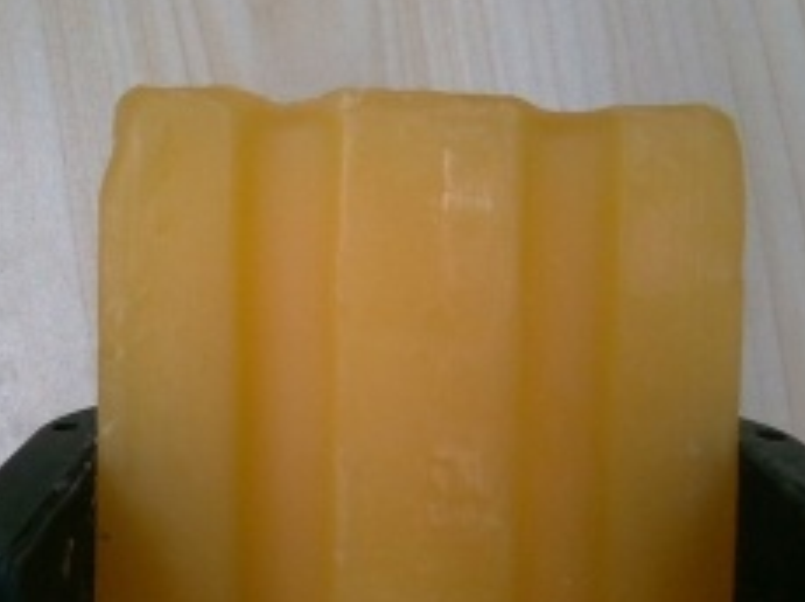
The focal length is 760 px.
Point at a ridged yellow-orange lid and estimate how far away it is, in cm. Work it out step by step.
Position in the image: (421, 460)
Edges: (101, 449), (734, 454)
Size in pixels = sqrt((734 - 101)^2 + (454 - 449)^2) = 633 px
Physical size: about 6.5 cm
Depth = focal length * physical size / size in pixels = 760 * 6.5 / 633 = 7.8 cm
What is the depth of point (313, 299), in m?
0.076
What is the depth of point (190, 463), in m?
0.076
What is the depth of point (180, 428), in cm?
7.6
